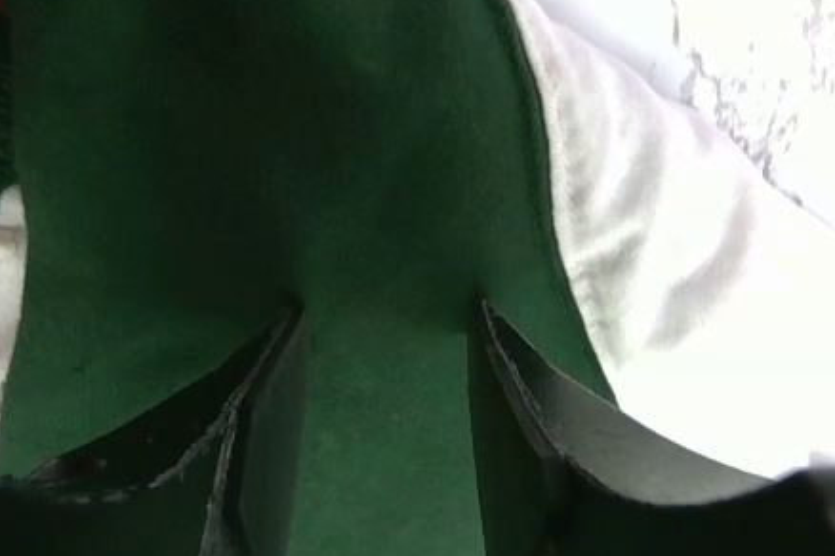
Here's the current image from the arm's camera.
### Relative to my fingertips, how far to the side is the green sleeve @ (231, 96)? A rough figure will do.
25 millimeters to the left.

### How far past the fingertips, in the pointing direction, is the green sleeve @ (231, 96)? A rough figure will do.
14 millimeters.

